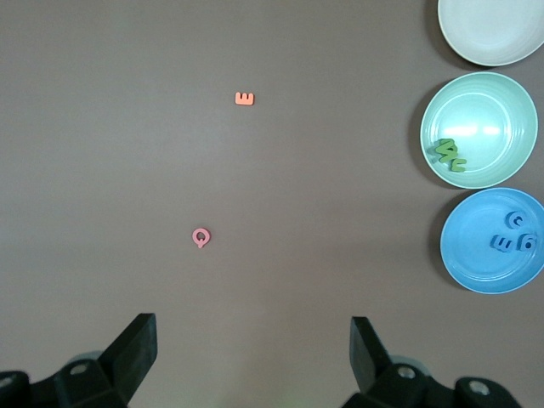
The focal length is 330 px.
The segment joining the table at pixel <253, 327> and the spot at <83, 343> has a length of 14 inches.
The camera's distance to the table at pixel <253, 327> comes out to 26 inches.
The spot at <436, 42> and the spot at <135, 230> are 26 inches apart.
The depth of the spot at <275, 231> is 25 inches.
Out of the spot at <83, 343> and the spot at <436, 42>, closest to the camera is the spot at <436, 42>.
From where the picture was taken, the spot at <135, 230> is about 25 inches away.
